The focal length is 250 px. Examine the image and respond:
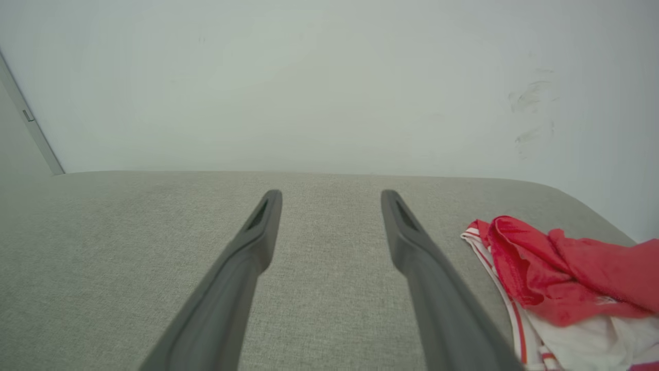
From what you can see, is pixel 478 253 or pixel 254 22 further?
pixel 254 22

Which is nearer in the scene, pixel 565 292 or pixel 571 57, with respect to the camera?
pixel 565 292

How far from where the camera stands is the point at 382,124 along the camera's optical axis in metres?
0.602

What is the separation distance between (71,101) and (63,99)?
0.031 meters

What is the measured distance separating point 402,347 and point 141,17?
0.818 m

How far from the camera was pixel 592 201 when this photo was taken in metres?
0.601

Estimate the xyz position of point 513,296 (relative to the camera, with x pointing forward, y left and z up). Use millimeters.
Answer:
(206, -156, -96)

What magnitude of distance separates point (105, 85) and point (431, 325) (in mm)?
921

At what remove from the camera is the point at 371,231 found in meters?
0.305

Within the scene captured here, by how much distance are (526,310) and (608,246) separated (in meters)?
0.113

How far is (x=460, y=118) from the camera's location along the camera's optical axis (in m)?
0.572

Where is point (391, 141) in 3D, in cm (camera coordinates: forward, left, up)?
(61.7, -15.5, 9.9)

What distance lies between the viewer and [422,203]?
1.185 ft

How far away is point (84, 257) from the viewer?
0.282m

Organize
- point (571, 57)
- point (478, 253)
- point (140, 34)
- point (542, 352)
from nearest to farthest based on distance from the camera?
1. point (542, 352)
2. point (478, 253)
3. point (571, 57)
4. point (140, 34)

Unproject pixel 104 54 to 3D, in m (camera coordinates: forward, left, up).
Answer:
(0.627, 0.578, 0.331)

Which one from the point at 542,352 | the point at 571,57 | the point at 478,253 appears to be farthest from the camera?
the point at 571,57

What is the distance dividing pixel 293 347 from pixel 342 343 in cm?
3.8

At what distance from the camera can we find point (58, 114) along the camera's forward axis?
724 millimetres

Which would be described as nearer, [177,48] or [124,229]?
[124,229]

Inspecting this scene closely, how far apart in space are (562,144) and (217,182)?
2.480ft

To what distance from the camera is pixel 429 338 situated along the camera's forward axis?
6.2cm

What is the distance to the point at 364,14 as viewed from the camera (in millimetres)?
515
